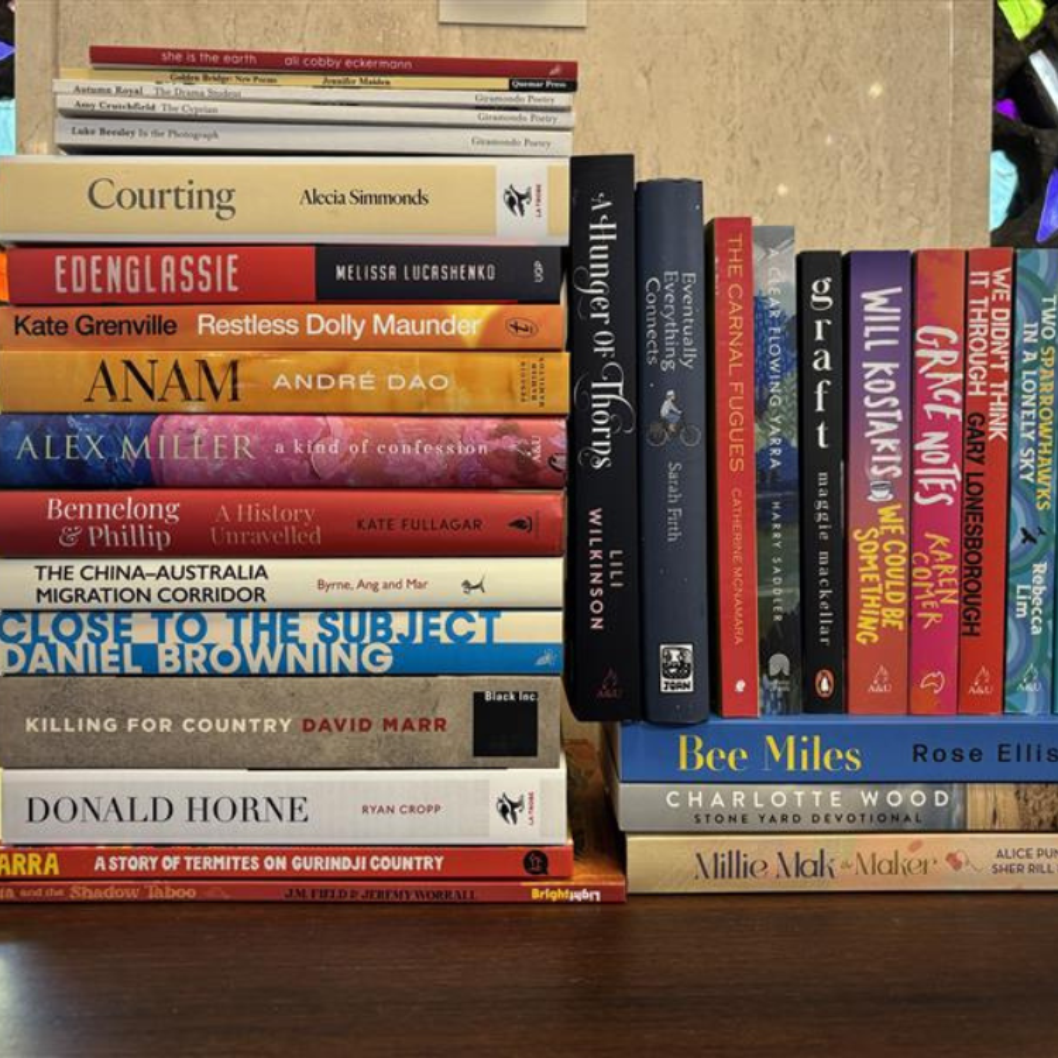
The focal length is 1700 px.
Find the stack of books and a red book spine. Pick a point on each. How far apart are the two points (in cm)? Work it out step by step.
Stack of books: pixel (277, 531), depth ≈ 69.3 cm
Red book spine: pixel (253, 892), depth ≈ 69.3 cm
Offset across the image ≈ 14.8 cm
Depth offset = 69.3 - 69.3 = 0.0 cm
Total distance = √(offset across the image² + depth offset²) = √(14.8² + 0.0²) = 14.8 cm
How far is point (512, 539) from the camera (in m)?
0.695
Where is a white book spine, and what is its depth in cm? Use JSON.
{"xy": [275, 584], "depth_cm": 69.6}
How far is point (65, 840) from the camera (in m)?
0.699
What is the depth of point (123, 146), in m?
0.709
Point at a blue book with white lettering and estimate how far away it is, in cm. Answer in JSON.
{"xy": [900, 751], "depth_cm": 70.7}
